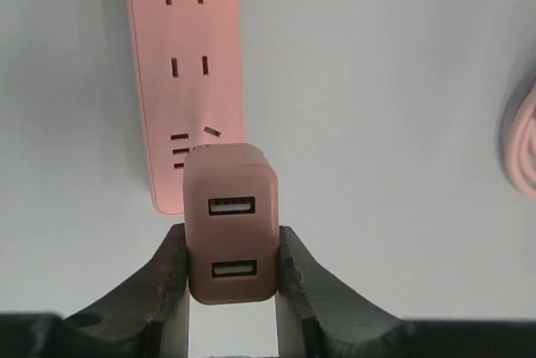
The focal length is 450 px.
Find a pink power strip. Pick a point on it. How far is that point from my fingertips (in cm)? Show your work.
Where the fingertips would meet: pixel (236, 238), depth ≈ 14.9 cm
Pink power strip: pixel (184, 16), depth ≈ 17.9 cm
Ahead = object depth − fingertip depth = 17.9 − 14.9 = 3.0 cm
Right of the fingertips ≈ -2.2 cm
Down from the fingertips ≈ -8.6 cm
Total distance = √(ahead² + right² + down²) = √(3.0² + (-2.2)² + (-8.6)²) = 9.4 cm
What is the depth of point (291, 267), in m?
0.104
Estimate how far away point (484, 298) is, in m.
0.316
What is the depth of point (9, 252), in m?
0.213
